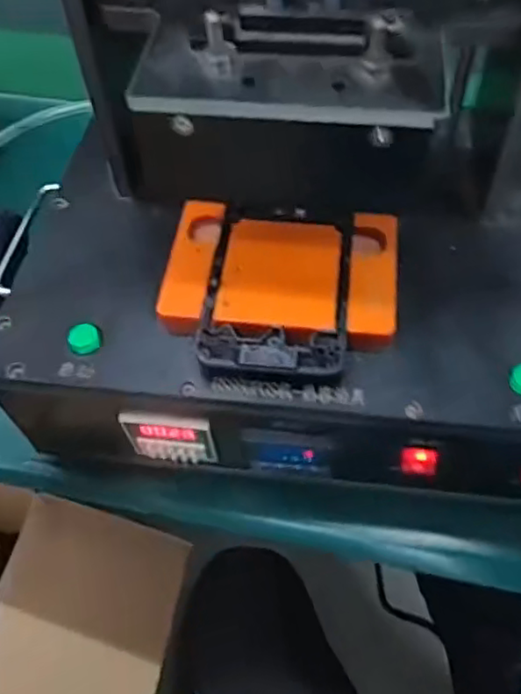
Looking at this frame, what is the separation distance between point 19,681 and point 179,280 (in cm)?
44.1

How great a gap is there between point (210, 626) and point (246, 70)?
2.058ft

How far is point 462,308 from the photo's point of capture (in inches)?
12.88

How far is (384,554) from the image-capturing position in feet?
1.24

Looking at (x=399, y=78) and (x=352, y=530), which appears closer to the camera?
(x=399, y=78)

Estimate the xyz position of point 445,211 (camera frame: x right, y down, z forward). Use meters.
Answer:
(0.107, -0.079, 0.352)

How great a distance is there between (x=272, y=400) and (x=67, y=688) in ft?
1.41

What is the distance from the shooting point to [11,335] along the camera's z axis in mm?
328

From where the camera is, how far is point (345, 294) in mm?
311

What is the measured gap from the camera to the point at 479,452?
34.1 cm

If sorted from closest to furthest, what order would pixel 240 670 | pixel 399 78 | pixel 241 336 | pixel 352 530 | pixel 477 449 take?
pixel 399 78 → pixel 241 336 → pixel 477 449 → pixel 352 530 → pixel 240 670

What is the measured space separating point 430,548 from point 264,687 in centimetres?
30.2

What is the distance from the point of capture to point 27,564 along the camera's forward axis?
24.75 inches

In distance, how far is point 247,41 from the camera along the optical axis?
255 millimetres

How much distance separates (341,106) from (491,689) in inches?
23.53

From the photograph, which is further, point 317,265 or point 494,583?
point 494,583

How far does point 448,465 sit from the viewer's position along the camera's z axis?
0.35 m

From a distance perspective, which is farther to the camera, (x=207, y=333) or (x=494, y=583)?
(x=494, y=583)

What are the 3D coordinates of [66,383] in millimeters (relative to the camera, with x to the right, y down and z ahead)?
(-96, 17, 317)

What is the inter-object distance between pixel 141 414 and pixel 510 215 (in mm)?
234

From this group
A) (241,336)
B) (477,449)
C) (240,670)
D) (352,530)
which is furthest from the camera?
(240,670)

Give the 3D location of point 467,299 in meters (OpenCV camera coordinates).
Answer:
(0.111, -0.026, 0.332)

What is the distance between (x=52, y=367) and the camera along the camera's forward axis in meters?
0.32
